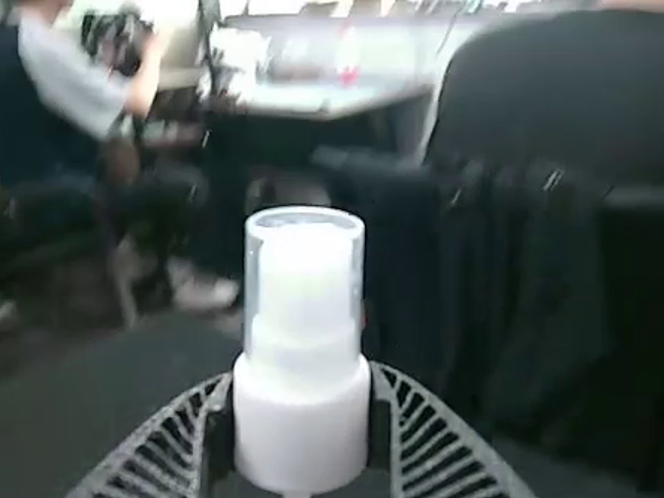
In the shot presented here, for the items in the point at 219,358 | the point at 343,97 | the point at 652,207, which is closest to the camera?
the point at 652,207

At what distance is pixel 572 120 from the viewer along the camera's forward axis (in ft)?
1.978

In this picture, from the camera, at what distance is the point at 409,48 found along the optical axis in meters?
2.354

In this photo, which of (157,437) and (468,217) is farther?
(468,217)

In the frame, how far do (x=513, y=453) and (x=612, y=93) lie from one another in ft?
1.054

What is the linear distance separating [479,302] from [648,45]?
269 millimetres

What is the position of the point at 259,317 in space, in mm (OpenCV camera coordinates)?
(-12, 11, 113)

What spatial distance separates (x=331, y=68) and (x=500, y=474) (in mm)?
2540

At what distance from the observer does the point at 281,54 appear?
105.60 inches

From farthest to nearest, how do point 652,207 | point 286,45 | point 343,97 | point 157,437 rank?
point 286,45, point 343,97, point 652,207, point 157,437

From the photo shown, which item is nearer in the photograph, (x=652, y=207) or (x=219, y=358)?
(x=652, y=207)

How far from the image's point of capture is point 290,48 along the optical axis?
265.4cm

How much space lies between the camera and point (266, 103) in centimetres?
204.3

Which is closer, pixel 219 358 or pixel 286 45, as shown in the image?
pixel 219 358

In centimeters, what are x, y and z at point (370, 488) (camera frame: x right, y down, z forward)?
(2.7, 16.7, 47.0)

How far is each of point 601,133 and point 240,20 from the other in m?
2.438

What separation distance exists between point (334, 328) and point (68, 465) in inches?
18.79

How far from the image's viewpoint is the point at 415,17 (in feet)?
7.559

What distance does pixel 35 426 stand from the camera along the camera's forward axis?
1.859 ft

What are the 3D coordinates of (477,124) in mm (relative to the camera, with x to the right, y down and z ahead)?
(139, -119, 652)

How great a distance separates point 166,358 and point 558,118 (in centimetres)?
42.4

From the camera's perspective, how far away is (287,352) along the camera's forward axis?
0.111 meters

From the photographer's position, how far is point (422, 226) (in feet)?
2.118
